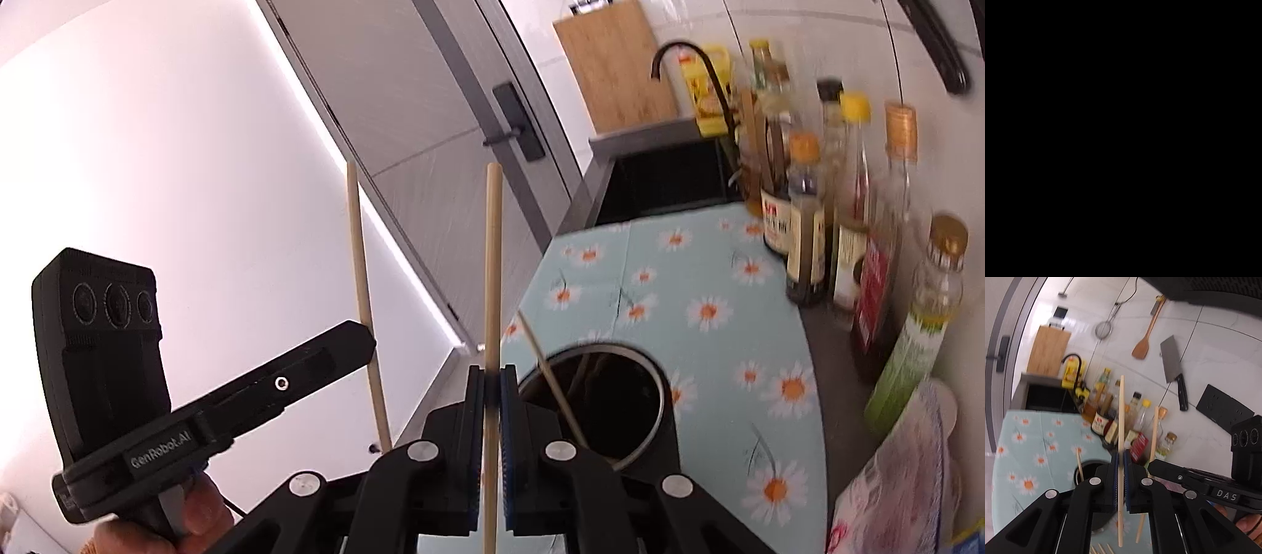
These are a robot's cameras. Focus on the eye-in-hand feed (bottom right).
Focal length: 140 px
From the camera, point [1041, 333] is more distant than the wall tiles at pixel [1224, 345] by 42.1 cm.
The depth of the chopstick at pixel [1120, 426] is 13.3 cm.
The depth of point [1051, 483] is 32.4 cm.
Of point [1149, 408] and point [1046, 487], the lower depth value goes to point [1046, 487].
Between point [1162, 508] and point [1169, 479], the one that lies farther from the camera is point [1169, 479].
